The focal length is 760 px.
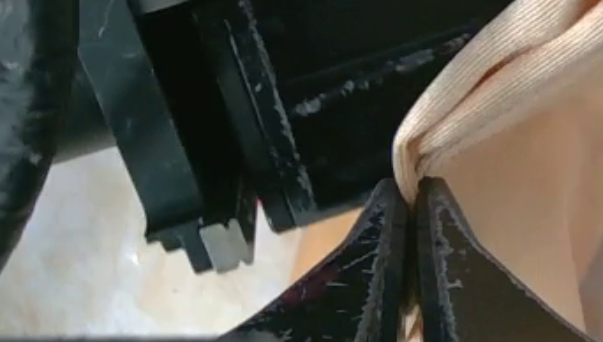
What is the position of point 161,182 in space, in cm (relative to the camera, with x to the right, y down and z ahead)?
(-2.3, 0.2, 13.5)

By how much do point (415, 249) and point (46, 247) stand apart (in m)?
0.276

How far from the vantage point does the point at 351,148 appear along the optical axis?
15.0 centimetres

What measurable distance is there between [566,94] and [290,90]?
0.055 meters

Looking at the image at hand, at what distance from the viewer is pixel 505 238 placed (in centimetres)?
16.9

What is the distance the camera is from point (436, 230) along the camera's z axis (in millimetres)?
113

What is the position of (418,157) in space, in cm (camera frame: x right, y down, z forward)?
(2.2, -0.2, 14.1)

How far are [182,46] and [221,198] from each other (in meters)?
0.027

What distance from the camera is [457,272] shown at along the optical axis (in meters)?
0.096

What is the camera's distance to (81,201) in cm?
33.4

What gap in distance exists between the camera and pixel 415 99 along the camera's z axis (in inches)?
5.89

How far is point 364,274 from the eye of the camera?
9.8 centimetres

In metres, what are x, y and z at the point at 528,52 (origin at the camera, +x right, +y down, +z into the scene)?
(0.041, -0.022, 0.134)

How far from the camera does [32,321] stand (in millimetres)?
372

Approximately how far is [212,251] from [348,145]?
33 mm

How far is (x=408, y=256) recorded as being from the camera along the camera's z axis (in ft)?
0.360

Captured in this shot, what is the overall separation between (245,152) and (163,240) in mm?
22
